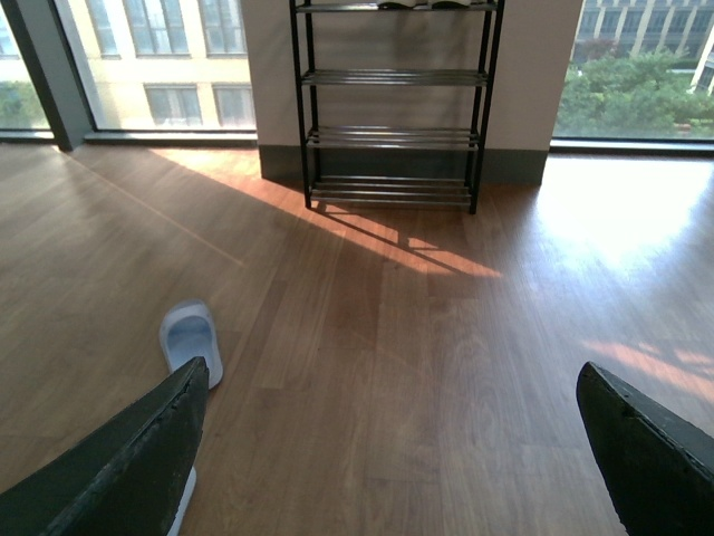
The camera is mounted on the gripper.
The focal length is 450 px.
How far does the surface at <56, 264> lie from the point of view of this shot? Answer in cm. Depth: 106.8 cm.
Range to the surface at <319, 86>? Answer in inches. It's about 50.6 in away.
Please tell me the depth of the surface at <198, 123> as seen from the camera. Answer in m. Close to 1.672 m.
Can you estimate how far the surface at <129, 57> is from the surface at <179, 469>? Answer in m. Roughly 1.852 m in a straight line.
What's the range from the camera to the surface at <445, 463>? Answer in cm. The depth is 63.5 cm.
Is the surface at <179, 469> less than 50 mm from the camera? No.
